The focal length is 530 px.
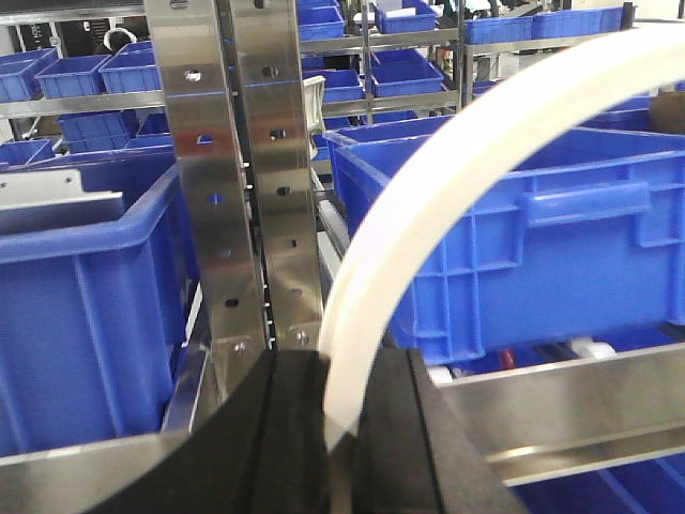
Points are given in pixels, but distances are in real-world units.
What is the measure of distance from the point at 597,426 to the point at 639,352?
72mm

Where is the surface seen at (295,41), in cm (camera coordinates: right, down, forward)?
(-2.6, -14.9, 40.9)

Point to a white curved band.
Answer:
(450,182)

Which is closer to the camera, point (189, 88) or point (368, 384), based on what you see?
point (368, 384)

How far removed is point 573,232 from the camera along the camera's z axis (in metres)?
0.44

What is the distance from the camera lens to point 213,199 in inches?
16.33

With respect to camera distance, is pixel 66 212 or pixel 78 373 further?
pixel 66 212

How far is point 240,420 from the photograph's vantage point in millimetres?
85

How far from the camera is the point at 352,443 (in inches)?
3.61

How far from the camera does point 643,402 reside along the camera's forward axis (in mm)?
445

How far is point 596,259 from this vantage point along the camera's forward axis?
1.473 feet

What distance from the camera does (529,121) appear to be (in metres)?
0.09

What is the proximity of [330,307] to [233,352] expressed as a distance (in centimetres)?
36.7

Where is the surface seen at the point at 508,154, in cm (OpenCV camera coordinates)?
(3.0, -1.3, 9.0)

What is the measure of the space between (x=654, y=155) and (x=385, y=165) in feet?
1.57

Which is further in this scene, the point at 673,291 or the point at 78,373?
the point at 673,291

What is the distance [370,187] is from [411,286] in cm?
14.5

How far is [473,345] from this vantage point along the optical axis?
17.98 inches
